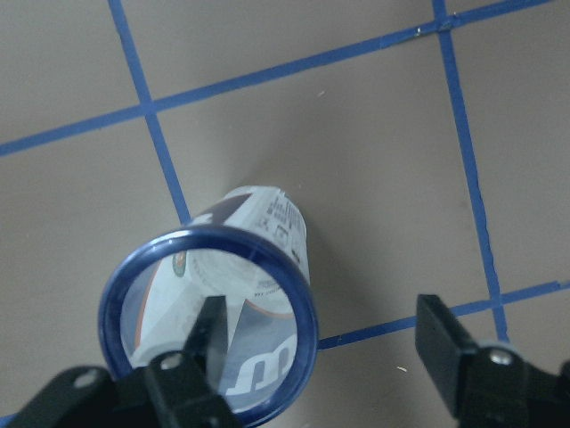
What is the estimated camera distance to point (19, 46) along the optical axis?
0.334m

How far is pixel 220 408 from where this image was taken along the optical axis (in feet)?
0.270

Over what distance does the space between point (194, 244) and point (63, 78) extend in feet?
0.905

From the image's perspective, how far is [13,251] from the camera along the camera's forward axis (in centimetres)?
36.4

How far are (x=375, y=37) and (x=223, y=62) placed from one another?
0.123 metres

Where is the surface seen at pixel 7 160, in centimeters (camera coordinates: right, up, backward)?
(-24.1, 4.3, -35.0)

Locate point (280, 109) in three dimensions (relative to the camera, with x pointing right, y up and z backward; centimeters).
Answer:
(-0.9, 8.4, -34.0)

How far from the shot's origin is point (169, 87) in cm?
33.8

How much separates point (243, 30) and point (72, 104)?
0.153 m

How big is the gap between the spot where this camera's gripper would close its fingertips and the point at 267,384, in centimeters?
3.5

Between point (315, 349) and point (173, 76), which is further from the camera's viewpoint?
point (173, 76)

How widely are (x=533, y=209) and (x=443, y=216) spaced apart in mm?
76

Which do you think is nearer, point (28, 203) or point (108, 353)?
point (108, 353)

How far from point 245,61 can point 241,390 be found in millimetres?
257

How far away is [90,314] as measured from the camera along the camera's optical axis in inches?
14.69

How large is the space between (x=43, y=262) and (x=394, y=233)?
30.8 centimetres

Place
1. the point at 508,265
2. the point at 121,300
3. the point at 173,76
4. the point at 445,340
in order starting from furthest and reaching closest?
the point at 508,265, the point at 173,76, the point at 121,300, the point at 445,340

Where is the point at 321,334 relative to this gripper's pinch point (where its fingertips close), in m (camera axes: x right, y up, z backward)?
(0.014, -0.071, -0.214)

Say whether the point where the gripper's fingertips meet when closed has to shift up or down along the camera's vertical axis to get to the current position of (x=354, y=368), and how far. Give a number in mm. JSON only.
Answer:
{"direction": "down", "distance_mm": 103}

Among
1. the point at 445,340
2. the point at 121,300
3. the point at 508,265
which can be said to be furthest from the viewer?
the point at 508,265

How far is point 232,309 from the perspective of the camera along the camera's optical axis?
0.201m

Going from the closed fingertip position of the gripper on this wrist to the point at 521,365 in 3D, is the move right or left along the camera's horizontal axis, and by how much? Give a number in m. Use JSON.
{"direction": "right", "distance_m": 0.045}

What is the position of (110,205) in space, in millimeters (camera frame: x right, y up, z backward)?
(-155, 6, -356)

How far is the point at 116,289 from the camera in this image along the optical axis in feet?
0.480

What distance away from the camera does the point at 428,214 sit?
0.353 m

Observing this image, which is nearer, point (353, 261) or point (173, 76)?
point (173, 76)

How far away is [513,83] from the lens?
334mm
